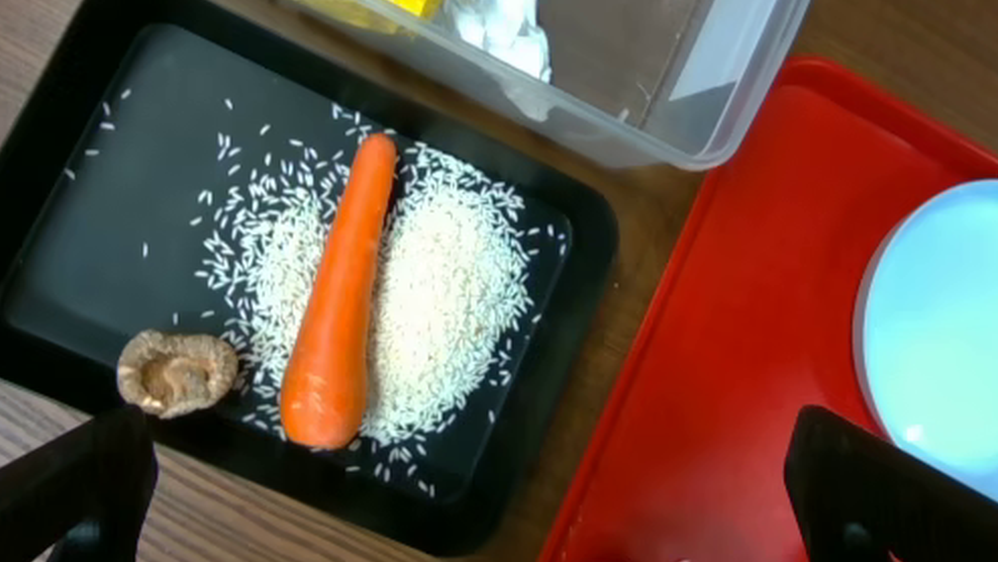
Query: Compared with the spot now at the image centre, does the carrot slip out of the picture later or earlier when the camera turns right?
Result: Earlier.
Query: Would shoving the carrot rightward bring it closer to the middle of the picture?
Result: Yes.
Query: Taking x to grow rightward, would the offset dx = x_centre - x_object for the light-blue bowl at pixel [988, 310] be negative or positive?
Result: Negative.
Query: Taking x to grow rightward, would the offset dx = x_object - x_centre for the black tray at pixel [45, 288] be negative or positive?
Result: Negative.
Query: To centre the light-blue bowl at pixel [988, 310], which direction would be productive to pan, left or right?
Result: Right.
